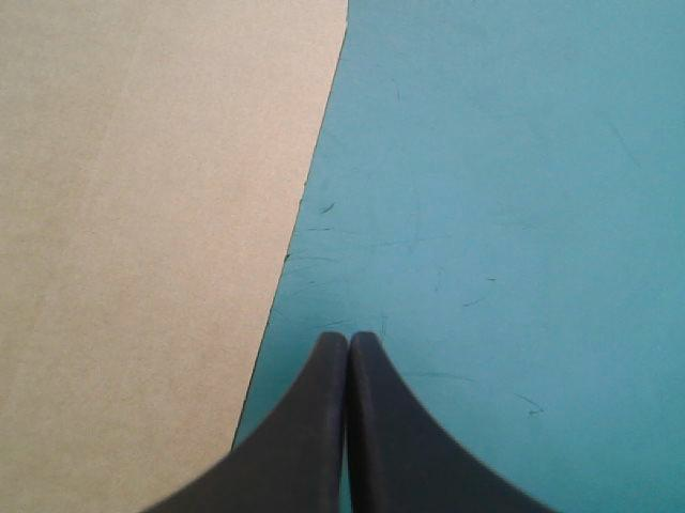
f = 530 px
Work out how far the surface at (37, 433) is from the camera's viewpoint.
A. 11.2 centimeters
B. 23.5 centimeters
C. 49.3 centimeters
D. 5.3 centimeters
B
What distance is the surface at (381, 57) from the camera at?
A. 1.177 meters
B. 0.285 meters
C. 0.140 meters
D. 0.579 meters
B
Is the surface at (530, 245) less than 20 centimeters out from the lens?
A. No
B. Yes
A
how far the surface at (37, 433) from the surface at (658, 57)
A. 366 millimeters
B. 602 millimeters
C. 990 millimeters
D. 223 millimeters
A
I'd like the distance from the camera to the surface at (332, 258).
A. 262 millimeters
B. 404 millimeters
A
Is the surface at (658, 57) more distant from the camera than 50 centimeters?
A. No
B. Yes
A
